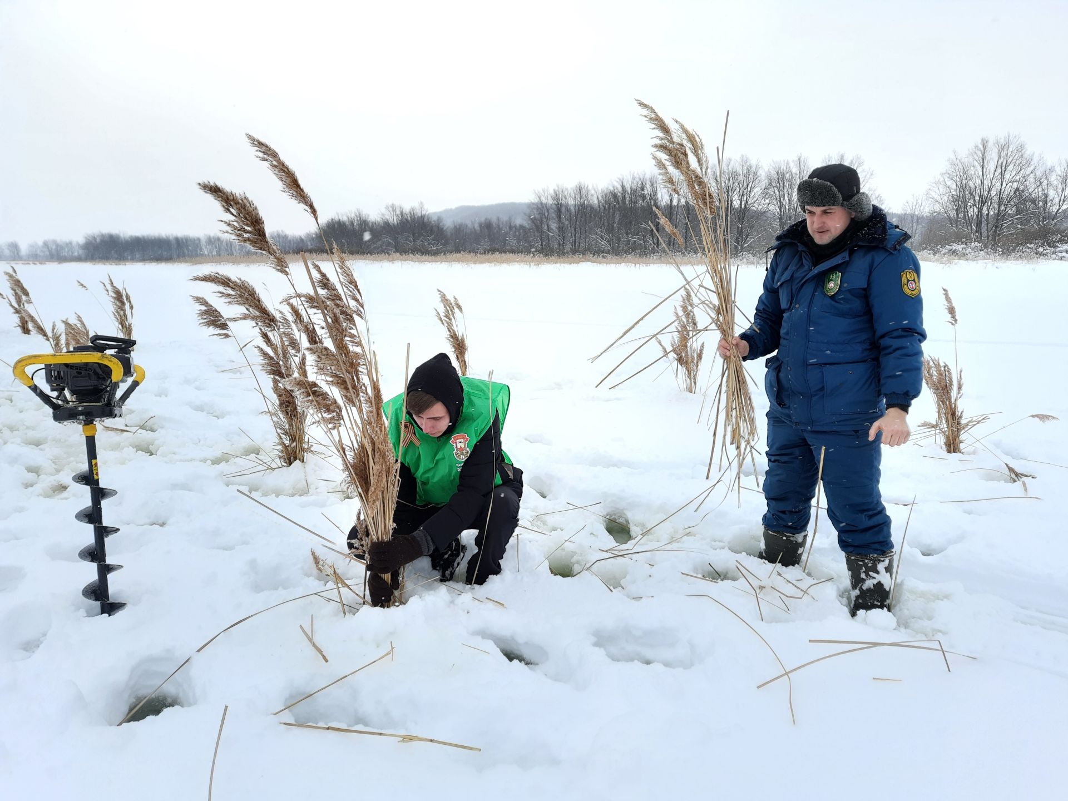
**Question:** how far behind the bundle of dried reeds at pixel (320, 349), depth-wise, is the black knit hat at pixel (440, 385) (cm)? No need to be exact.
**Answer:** 51 cm.

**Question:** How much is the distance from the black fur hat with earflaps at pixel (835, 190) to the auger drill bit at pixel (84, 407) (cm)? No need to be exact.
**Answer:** 282 cm.

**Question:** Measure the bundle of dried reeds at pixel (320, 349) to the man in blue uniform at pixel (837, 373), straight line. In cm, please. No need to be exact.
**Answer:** 194 cm.

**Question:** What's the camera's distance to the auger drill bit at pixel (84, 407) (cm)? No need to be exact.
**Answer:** 217 cm.

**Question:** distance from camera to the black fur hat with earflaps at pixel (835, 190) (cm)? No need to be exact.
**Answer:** 235 cm.

